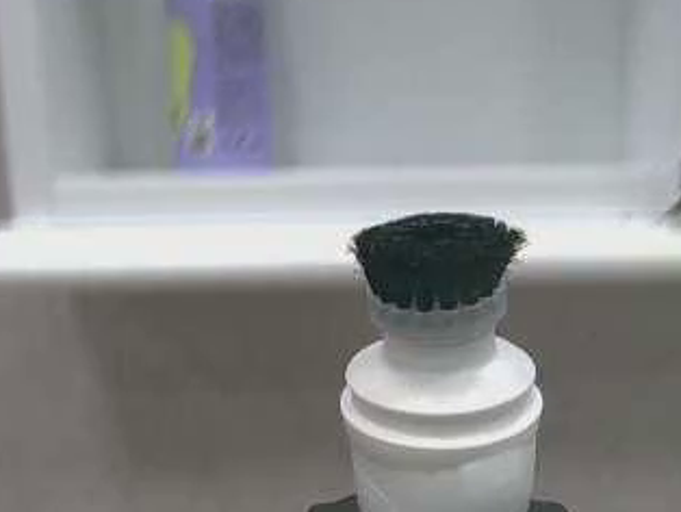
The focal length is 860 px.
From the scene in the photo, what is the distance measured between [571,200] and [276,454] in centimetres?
22.9

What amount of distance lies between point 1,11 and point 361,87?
174mm

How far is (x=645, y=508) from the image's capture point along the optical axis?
18.64 inches

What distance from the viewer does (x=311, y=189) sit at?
14.24 inches

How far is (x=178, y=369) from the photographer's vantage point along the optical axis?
0.48 m

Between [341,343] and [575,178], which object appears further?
[341,343]

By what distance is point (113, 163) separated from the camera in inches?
18.00

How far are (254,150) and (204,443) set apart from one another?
0.18m

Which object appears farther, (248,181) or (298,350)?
(298,350)

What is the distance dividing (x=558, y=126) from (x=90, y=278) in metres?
0.25

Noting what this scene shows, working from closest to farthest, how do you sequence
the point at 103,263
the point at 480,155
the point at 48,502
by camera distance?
the point at 103,263 → the point at 480,155 → the point at 48,502

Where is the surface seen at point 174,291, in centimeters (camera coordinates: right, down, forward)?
(-9.0, 2.1, 47.6)

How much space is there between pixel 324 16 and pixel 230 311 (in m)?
0.16

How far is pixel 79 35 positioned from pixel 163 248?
0.412 feet

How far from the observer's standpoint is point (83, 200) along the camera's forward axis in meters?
0.37

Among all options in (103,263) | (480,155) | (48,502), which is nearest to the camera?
(103,263)

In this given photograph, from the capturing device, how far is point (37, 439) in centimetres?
49.1

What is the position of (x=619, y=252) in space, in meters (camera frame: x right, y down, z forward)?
(0.113, -0.001, 0.339)

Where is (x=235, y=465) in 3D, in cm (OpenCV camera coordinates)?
(-6.0, 12.1, 48.5)

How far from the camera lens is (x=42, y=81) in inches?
14.38

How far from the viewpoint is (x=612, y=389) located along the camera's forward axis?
1.532 ft

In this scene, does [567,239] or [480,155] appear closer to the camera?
[567,239]

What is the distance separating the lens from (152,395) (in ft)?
1.59
